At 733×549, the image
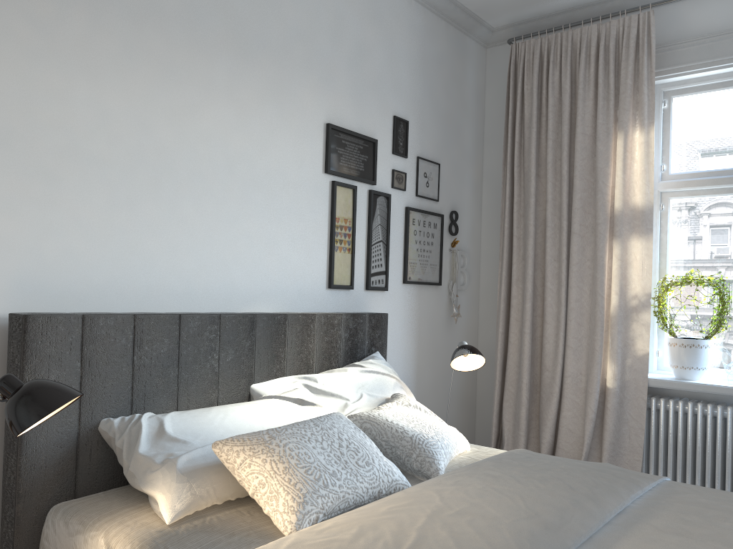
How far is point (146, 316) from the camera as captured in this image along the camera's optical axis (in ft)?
6.69

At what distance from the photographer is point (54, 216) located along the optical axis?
1969 mm

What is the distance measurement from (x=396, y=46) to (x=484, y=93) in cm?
96

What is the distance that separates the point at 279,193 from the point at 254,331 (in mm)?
648

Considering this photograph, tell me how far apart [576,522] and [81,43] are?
2026mm

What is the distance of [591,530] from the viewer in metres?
1.58

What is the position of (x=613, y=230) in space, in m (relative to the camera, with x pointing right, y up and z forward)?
(1.32, 0.30, 3.39)

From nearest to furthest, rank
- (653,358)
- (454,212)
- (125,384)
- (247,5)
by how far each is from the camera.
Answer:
(125,384)
(247,5)
(653,358)
(454,212)

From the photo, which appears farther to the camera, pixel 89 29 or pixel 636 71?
pixel 636 71

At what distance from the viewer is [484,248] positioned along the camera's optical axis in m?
4.06

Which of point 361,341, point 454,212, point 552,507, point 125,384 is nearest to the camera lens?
point 552,507

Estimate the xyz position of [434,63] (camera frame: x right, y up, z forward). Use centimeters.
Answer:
(39, 128, 363)

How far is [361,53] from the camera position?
10.2 ft

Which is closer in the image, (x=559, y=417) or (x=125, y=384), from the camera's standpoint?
(x=125, y=384)

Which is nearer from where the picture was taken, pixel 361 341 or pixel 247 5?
pixel 247 5

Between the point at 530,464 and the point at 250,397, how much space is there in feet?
3.40

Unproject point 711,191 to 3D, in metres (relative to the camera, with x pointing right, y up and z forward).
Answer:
(1.82, 0.50, 3.35)

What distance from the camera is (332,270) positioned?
2.95m

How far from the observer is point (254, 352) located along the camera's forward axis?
94.6 inches

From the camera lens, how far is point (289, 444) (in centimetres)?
173

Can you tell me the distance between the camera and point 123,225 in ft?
7.05

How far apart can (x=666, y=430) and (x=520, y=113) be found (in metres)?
1.92

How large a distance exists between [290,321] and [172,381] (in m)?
0.57
